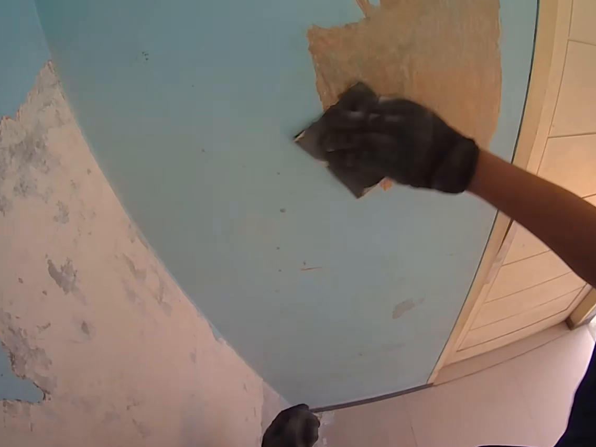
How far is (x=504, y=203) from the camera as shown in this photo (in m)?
0.32

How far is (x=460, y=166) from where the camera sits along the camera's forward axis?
13.00 inches

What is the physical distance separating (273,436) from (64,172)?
1.698ft

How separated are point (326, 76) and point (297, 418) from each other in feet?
1.78

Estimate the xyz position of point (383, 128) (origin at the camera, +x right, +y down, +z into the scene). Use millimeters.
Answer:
(100, -112, 361)

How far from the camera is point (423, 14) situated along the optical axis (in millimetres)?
285

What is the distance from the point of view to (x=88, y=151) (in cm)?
36.1

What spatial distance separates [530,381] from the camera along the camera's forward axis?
5.151 feet

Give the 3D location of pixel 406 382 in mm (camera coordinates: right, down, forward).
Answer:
(431, 663, 1166)

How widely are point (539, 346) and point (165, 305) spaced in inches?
77.08

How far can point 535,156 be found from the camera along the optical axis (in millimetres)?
519

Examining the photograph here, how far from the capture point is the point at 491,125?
383mm

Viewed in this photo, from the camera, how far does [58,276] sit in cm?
28.1

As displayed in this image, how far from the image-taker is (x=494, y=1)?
0.26m

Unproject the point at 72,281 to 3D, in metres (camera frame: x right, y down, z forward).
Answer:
(-0.262, 0.066, 0.300)

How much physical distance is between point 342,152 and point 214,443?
58.4 cm

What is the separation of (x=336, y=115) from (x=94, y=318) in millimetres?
384
